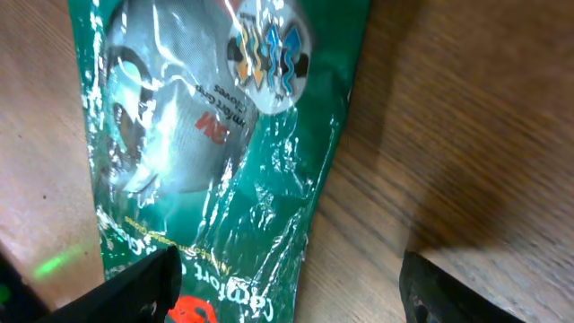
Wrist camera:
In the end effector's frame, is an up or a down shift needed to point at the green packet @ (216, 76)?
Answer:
up
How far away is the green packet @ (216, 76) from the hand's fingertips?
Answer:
about 67 millimeters
